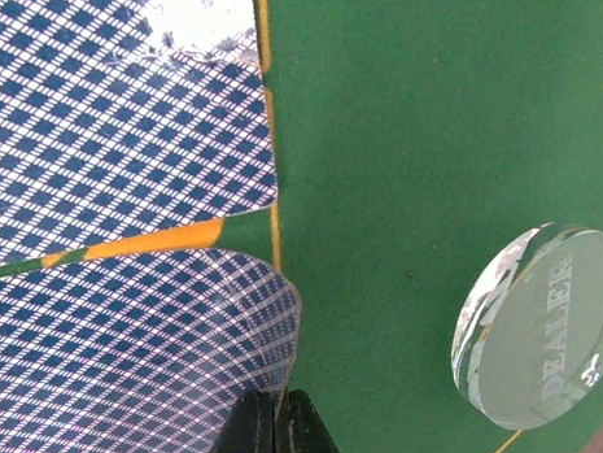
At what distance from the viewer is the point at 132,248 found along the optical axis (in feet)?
0.287

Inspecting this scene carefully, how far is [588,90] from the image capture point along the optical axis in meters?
0.131

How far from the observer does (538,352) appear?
142 millimetres

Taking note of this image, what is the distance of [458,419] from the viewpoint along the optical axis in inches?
5.84

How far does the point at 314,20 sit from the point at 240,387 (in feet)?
0.237

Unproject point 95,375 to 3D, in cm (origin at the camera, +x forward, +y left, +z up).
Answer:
(9.1, 3.8, -2.8)

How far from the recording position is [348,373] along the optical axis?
0.402 ft

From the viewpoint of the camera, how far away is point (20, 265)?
80 mm

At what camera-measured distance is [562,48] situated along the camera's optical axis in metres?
0.123

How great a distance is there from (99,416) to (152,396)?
1.1 cm

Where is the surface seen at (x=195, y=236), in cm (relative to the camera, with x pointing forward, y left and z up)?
(9.4, 2.0, -0.2)

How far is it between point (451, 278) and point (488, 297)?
11 millimetres

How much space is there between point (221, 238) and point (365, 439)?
0.072 m

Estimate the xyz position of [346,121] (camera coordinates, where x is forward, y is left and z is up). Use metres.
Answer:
(0.102, -0.009, 0.021)

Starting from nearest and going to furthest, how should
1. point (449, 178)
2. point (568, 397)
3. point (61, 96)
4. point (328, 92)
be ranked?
point (61, 96), point (328, 92), point (449, 178), point (568, 397)

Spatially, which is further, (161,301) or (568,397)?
(568,397)

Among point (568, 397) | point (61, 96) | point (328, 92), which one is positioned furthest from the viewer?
point (568, 397)

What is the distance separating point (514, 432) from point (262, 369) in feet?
0.340

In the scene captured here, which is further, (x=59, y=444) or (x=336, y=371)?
(x=336, y=371)

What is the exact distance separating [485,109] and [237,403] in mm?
84

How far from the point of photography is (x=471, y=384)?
13.6cm

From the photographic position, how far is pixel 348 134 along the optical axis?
103 mm
